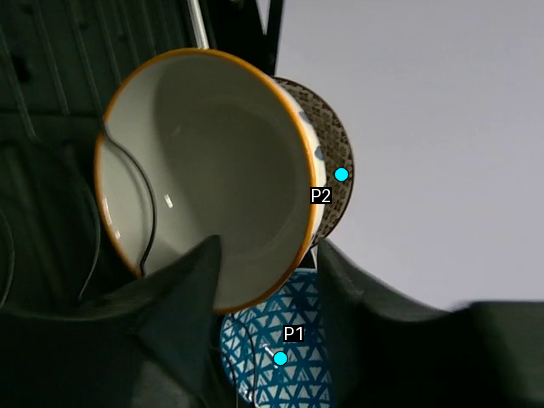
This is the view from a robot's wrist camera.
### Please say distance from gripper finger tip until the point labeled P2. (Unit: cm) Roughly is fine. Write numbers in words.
Eight centimetres

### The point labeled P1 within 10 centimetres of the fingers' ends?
Nope

